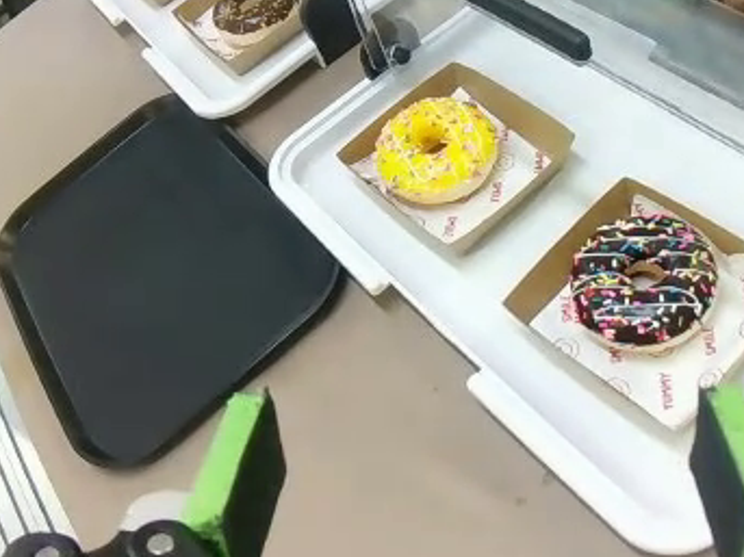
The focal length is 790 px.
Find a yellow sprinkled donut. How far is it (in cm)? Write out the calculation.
Position in the image: (439, 148)
Endpoints: (378, 151), (497, 151)
Size in the image = 497 - 378 = 119 px
Actual size ≈ 8.7 cm
Distance from the camera = focal length × actual size / size in the image = 790 × 8.7 / 119 = 57.8 cm
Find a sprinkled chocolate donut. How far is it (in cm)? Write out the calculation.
Position in the image: (656, 248)
Endpoints: (571, 283), (716, 283)
Size in the image = 716 - 571 = 145 px
Actual size ≈ 8.8 cm
Distance from the camera = focal length × actual size / size in the image = 790 × 8.8 / 145 = 47.9 cm
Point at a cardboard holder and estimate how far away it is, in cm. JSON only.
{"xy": [549, 137], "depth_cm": 55.3}
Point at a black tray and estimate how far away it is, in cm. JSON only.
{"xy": [159, 274], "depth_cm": 62.5}
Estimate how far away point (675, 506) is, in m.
0.392
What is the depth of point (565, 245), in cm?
49.3
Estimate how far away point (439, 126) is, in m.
0.576
